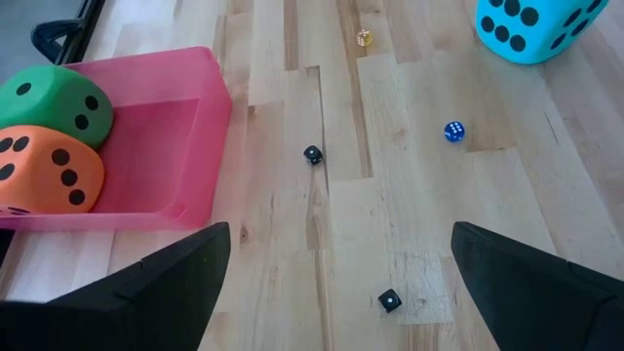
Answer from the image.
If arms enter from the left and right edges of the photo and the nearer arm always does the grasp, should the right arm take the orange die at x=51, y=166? No.
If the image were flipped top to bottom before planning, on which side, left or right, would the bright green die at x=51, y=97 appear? Left.
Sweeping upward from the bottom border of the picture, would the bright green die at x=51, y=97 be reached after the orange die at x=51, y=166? Yes.
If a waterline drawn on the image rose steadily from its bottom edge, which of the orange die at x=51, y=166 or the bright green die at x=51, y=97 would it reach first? The orange die.
